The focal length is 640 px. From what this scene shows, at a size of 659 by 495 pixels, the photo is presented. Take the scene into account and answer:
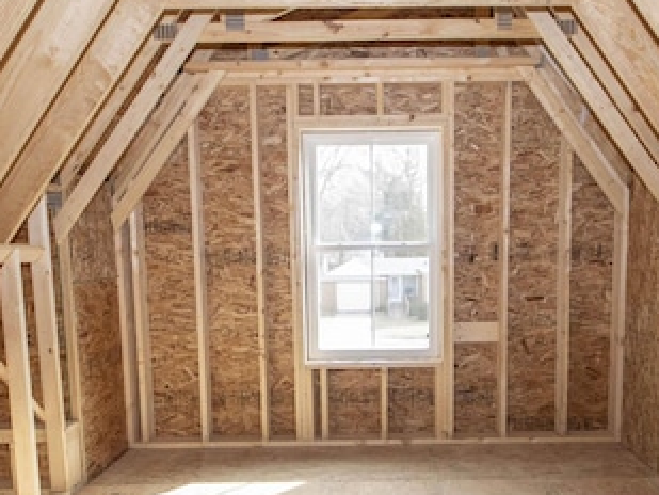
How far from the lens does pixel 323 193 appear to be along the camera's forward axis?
16.3 ft

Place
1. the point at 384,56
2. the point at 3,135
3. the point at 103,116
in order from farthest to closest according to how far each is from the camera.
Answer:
1. the point at 384,56
2. the point at 103,116
3. the point at 3,135

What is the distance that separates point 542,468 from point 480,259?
5.31 ft

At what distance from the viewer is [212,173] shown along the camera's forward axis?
502 cm

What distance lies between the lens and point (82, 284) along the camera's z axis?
4.29 meters

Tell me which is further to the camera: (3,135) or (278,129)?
(278,129)

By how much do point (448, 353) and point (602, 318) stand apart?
1.24 metres

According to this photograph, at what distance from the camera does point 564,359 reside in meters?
4.75

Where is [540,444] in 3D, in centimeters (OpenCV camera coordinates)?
(161, 150, 459)

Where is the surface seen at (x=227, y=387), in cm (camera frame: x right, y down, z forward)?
(-79, 112, 506)

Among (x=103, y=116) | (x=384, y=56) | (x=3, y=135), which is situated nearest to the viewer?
(x=3, y=135)

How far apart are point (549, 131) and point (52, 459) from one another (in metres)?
4.06

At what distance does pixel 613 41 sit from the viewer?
3.18 meters

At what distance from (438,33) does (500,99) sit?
0.97 metres

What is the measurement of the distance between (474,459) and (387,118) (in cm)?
256

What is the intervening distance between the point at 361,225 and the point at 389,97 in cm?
96

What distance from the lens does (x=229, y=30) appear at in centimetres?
417

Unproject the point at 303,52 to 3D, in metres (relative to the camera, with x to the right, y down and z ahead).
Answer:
(-0.16, -1.39, 4.87)

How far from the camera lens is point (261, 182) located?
4971 millimetres

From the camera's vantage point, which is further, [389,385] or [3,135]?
[389,385]

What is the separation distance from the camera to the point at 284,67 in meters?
4.74

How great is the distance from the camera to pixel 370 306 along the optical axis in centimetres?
497
